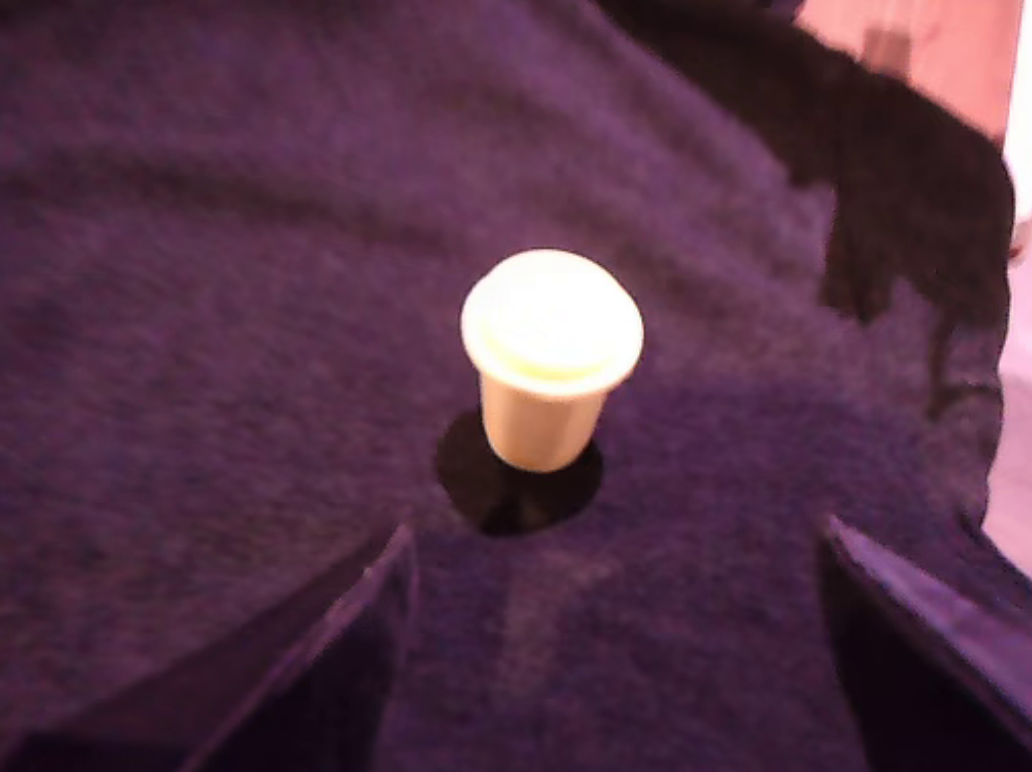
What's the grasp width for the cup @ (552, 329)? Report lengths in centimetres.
3.4 centimetres
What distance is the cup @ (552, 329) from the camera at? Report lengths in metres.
0.183 metres
